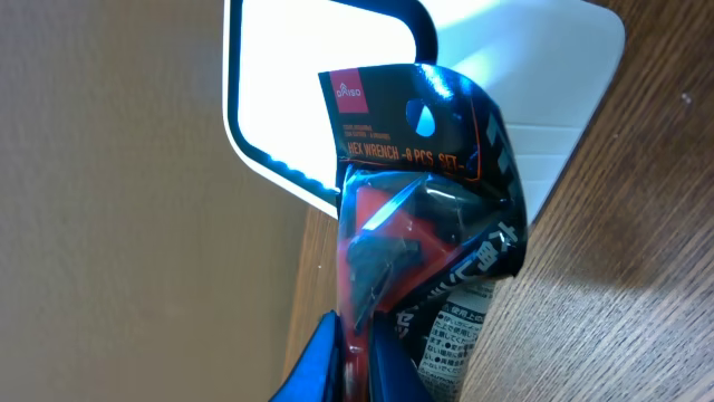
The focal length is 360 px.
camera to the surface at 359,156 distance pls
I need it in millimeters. 100mm
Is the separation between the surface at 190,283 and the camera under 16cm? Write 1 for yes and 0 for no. 0
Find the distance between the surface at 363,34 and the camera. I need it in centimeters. 11.1cm
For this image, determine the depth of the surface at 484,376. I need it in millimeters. 194mm
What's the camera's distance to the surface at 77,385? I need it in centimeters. 29.6cm
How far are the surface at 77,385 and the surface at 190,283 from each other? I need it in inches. 4.8in
